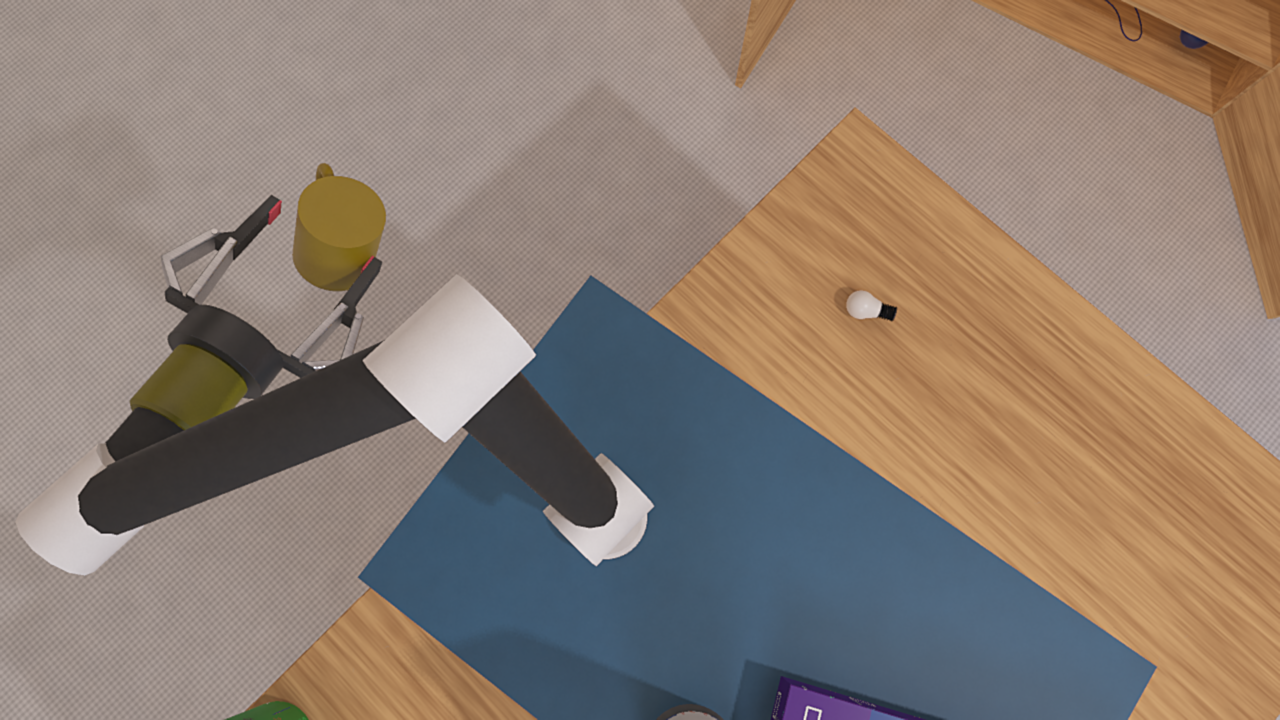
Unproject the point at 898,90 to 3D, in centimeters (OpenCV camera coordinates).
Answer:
(50.9, -53.1, 166.0)

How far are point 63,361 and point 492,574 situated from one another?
3.861 feet

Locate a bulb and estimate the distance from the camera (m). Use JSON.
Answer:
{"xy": [869, 307], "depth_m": 0.856}

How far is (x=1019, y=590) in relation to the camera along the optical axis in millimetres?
818

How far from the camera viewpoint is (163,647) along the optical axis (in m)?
1.427

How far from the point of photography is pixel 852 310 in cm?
86.2

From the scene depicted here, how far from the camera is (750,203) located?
5.272ft

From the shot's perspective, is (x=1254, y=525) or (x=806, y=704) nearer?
(x=806, y=704)

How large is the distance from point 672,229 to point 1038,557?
3.103 feet

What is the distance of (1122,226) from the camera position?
62.76 inches

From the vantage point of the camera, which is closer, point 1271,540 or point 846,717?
point 846,717

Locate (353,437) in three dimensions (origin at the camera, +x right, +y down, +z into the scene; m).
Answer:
(-0.159, 0.043, 0.468)

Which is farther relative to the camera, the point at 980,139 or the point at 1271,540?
the point at 980,139

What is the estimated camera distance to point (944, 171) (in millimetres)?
1621

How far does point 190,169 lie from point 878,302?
1383 millimetres

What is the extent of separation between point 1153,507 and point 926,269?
323 millimetres

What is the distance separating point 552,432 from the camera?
52.4 centimetres

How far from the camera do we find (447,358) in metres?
0.418
